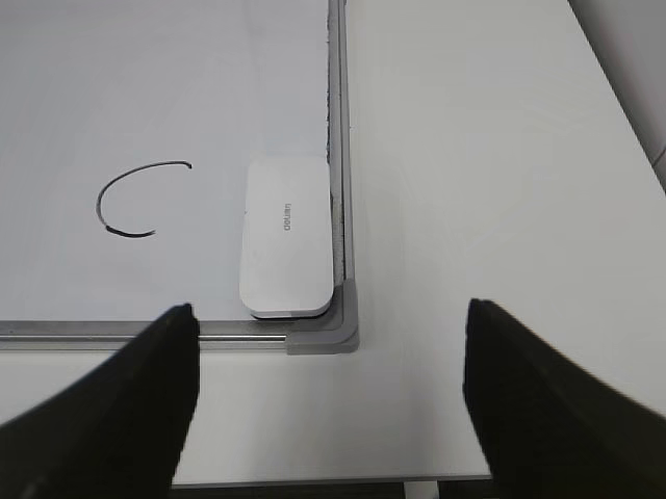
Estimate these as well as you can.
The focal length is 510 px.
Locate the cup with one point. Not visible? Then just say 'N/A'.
N/A

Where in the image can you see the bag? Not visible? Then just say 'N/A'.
N/A

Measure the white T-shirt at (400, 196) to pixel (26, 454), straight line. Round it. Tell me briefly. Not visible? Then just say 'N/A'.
N/A

